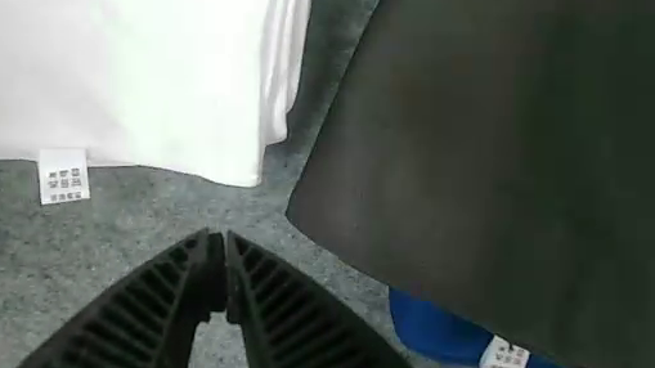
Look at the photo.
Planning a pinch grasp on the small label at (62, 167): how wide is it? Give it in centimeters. 1.7 centimeters.
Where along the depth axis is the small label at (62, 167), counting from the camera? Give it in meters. 0.201 meters.
